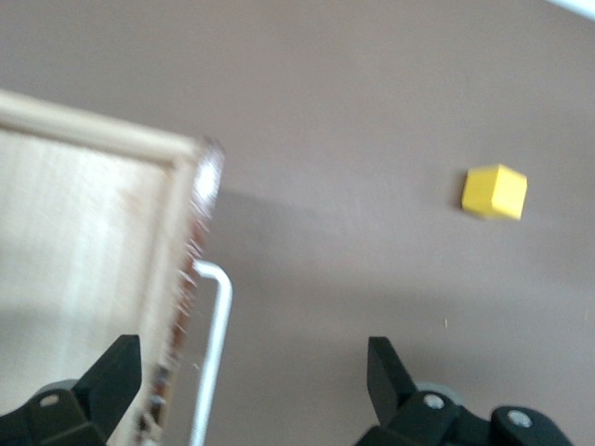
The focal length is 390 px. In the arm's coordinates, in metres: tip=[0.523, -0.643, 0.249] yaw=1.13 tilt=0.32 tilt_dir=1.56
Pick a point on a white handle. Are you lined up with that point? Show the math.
White handle: at (216, 337)
Spot straight below the gripper: (199, 281)
Gap right in the picture ≈ 0.018 m
Gap up in the picture ≈ -0.061 m
Picture right, in the arm's axes = (cos(yaw), sin(yaw)) = (cos(1.13), sin(1.13)) = (0.427, 0.904)
Picture up, in the arm's axes = (-sin(yaw), cos(yaw)) = (-0.904, 0.427)
Move = gap right * picture right + gap up * picture up = 0.018 * (0.427, 0.904) + (-0.061) * (-0.904, 0.427) = (0.063, -0.010) m
Goal = tip + move = (0.523, -0.643) + (0.063, -0.010) = (0.586, -0.653) m
Length of the move = sqrt(0.063^2 + (-0.010)^2) = 0.064 m
Lined up (within 0.02 m)? 0.064 >= 0.02, so no
